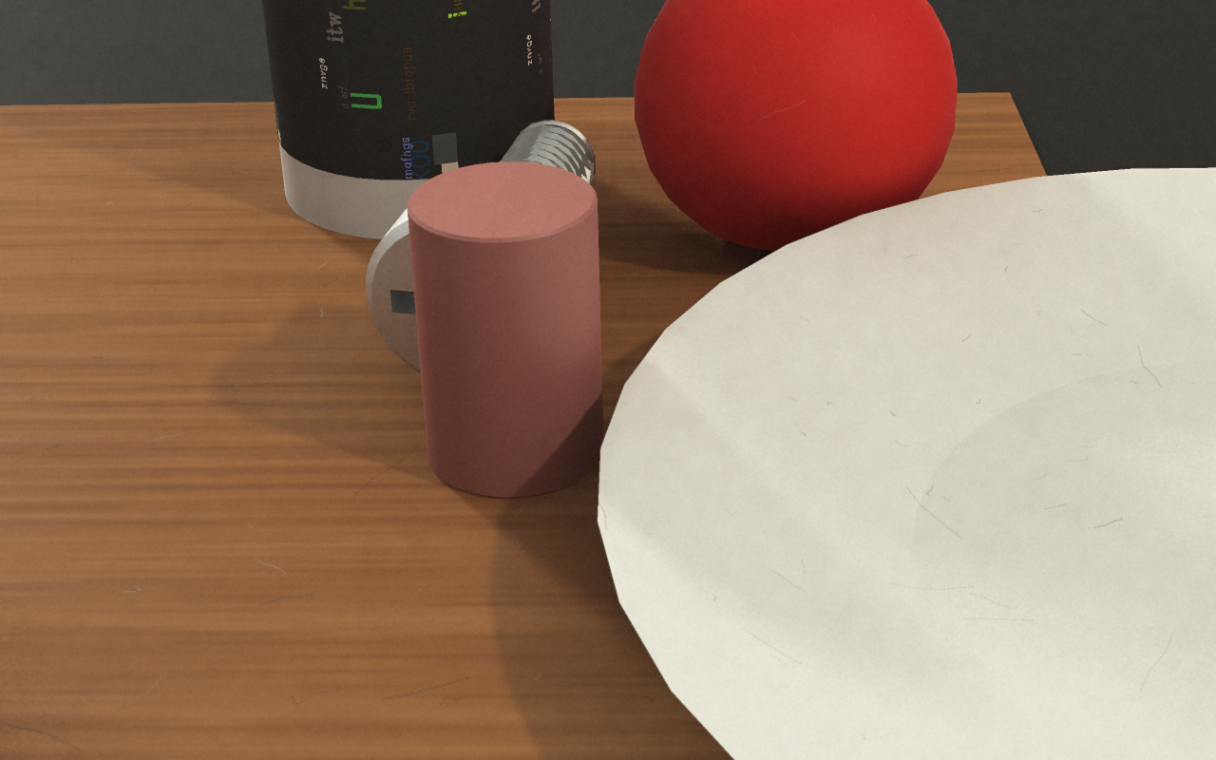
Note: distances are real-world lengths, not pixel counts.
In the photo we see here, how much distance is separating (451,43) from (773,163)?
3.09 inches

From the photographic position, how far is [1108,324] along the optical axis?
37.4 cm

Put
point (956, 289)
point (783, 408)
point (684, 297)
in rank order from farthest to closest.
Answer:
point (684, 297) → point (956, 289) → point (783, 408)

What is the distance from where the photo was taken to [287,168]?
444mm

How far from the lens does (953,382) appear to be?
35.6cm

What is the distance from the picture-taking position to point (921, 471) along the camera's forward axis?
33.4 centimetres

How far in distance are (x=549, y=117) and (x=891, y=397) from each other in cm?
13.4

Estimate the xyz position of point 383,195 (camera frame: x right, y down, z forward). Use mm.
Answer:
(-51, -42, 427)

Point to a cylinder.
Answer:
[508,327]

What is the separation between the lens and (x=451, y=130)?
42.1 cm

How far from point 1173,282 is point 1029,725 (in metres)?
0.138

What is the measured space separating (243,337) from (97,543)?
76mm

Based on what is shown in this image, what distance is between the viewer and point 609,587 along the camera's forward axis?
31.4 centimetres

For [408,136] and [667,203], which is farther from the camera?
[667,203]

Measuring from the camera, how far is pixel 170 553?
326 mm

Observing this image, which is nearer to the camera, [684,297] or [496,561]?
[496,561]

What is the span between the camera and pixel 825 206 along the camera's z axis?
1.286ft

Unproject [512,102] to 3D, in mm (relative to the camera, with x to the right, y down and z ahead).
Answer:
(-22, -63, 427)
